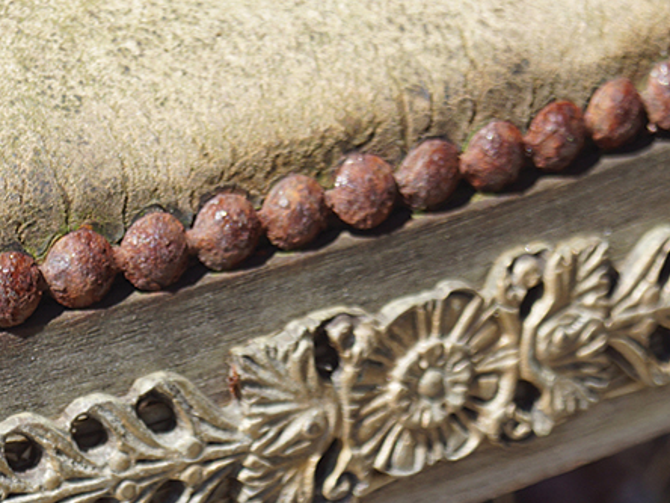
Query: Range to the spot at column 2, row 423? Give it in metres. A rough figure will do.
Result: ~0.30 m.
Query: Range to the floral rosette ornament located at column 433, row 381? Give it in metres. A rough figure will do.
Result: ~0.33 m.
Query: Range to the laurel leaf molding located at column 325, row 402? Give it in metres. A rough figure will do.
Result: ~0.32 m.
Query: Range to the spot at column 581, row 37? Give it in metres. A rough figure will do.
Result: ~0.32 m.
